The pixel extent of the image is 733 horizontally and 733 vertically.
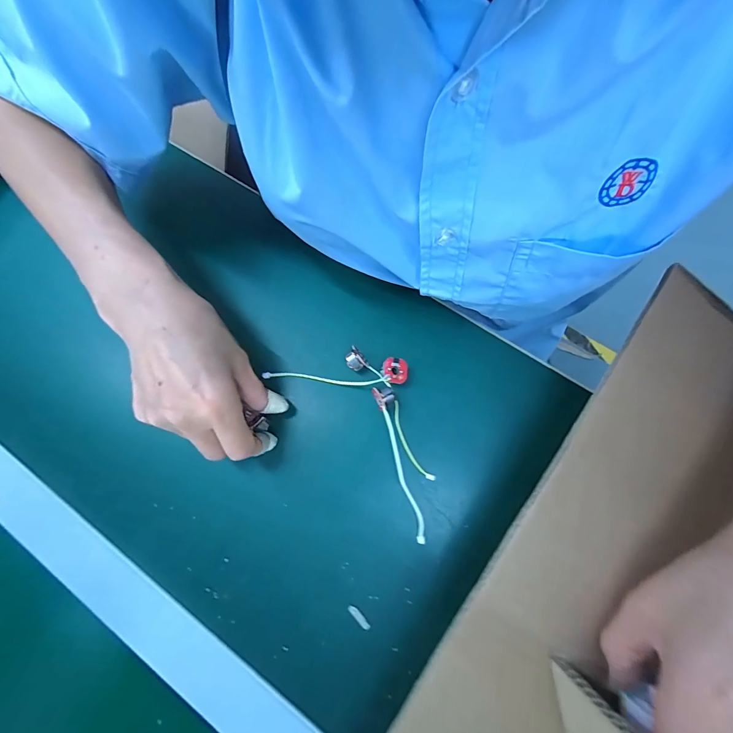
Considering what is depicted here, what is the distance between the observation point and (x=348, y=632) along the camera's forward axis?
24.9cm

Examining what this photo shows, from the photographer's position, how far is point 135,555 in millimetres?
265

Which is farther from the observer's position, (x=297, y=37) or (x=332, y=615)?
(x=332, y=615)

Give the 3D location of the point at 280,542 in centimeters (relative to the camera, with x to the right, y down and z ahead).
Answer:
(-6.2, 12.7, 26.6)

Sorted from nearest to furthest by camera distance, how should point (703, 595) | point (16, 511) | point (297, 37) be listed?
point (297, 37) → point (703, 595) → point (16, 511)

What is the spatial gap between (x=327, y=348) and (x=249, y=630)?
21.2 centimetres

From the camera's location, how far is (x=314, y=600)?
25.5 centimetres

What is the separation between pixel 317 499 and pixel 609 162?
0.860 feet

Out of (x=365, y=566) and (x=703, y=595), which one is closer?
(x=703, y=595)

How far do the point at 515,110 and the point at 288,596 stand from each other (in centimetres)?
30.8

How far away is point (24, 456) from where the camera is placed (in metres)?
0.294

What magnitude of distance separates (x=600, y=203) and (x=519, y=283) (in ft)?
0.204

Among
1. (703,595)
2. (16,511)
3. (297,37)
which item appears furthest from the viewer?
(16,511)

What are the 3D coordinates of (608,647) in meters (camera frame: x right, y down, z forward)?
(0.129, 0.150, 0.196)

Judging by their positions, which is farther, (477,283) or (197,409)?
(477,283)

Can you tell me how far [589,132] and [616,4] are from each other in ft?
0.135

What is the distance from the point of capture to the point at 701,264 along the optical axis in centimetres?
24.4

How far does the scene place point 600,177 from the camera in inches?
6.60

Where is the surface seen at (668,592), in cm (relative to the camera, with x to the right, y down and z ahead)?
(14.7, 11.0, 17.9)

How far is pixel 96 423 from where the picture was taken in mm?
334

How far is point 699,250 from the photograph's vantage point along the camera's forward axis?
0.241m

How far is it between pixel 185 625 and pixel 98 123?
0.322 metres

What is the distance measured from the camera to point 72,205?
8.63 inches
